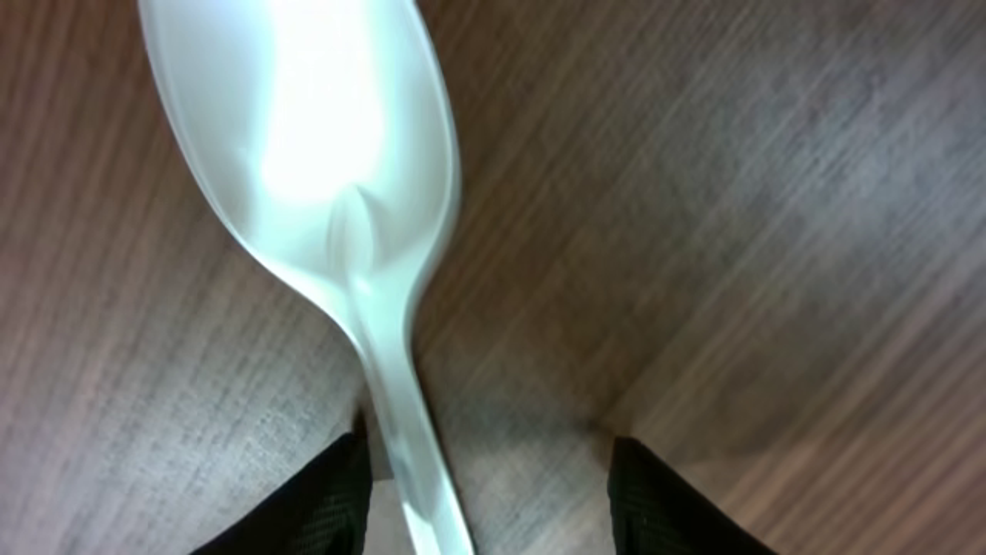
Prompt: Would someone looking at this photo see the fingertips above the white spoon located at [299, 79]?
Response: no

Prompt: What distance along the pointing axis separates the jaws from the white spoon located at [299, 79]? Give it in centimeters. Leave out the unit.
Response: 1.1

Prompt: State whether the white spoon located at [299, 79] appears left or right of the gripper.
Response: left

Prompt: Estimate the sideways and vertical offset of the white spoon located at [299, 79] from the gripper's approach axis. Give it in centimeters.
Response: left: 2.9, up: 6.7

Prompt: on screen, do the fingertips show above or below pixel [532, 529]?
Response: above

